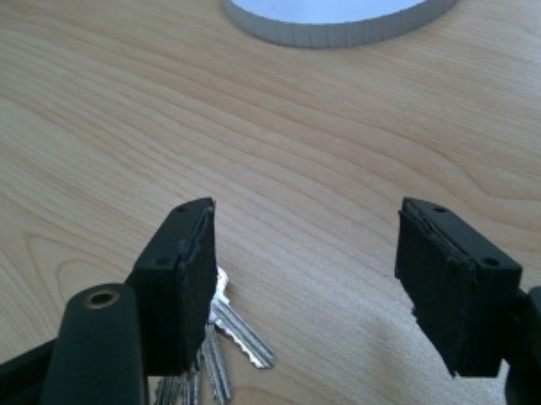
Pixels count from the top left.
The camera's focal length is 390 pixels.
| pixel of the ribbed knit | not found |
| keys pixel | 216,373 |
